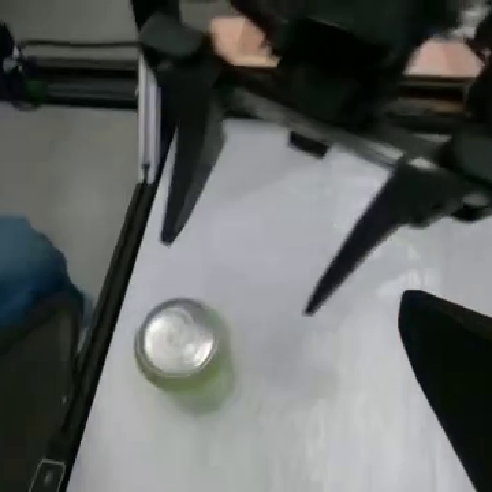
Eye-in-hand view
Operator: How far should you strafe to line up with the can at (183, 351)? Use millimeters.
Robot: left: 22
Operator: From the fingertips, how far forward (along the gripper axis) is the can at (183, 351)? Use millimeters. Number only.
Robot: 152
